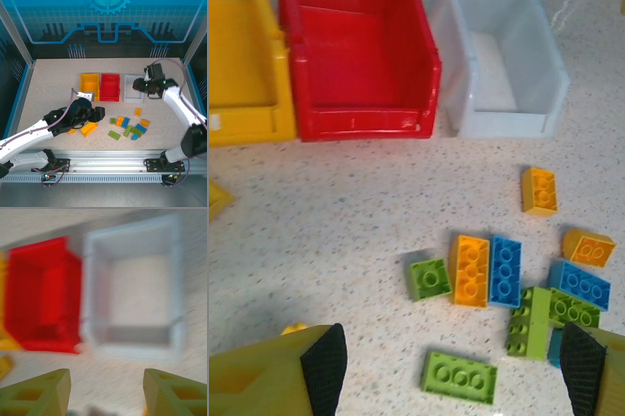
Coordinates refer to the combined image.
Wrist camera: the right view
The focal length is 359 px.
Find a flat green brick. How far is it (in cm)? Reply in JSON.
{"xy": [459, 376], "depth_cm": 30.1}
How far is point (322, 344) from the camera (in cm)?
7.8
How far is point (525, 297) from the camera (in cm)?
33.2
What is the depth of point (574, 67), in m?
0.520
